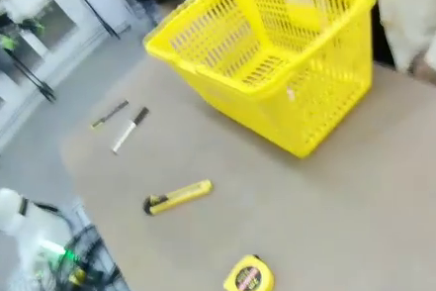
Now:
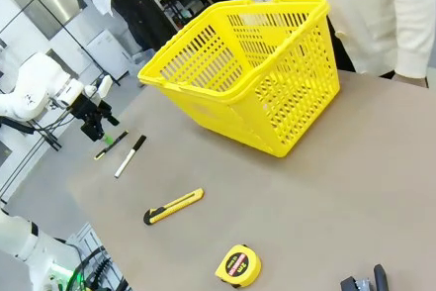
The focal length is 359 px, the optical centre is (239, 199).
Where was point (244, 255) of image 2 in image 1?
[257, 270]
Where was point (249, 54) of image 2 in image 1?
[271, 32]
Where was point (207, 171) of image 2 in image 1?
[216, 160]
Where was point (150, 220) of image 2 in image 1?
[151, 209]
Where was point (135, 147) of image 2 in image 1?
[137, 121]
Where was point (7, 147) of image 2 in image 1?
[0, 97]
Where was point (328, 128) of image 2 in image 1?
[356, 129]
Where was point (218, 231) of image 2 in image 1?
[226, 233]
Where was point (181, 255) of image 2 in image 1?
[184, 256]
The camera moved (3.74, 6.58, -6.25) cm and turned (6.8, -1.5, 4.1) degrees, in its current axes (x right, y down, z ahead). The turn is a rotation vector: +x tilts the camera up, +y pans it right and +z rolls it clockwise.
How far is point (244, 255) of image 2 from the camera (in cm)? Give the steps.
In image 1: (257, 270)
Lens distortion: small
With the camera's turn undone = (257, 270) rotated by (-6.8, 1.5, -4.1) degrees = (274, 314)
Shift in y = 314 - 255 = 59 px
Pixels from centre = 314 - 199 = 115 px
Depth = (focal length * move down - pixels from centre * move ahead) / shift = (359 * 6.58 - 115 * (-6.25)) / 59 = (2362.22 - (-718.75)) / 59 = 3080.97 / 59 = 52.2 cm
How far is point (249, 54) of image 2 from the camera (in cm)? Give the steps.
In image 1: (271, 32)
Lens distortion: too large to triangulate
Estimated depth ~ 78.4 cm
